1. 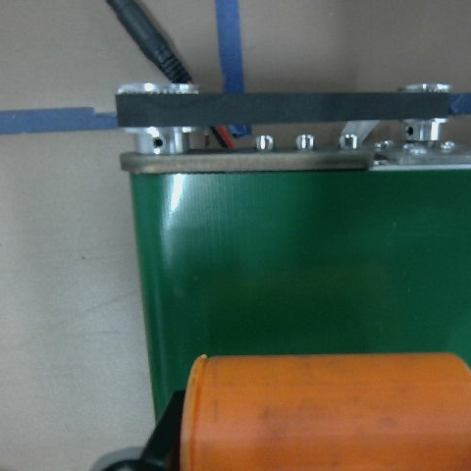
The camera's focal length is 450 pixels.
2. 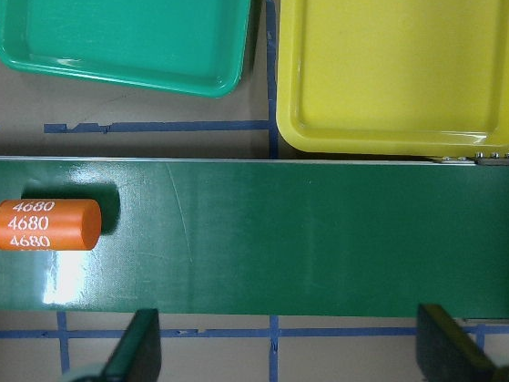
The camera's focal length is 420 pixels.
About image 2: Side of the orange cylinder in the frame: left.
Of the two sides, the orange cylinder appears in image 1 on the right.
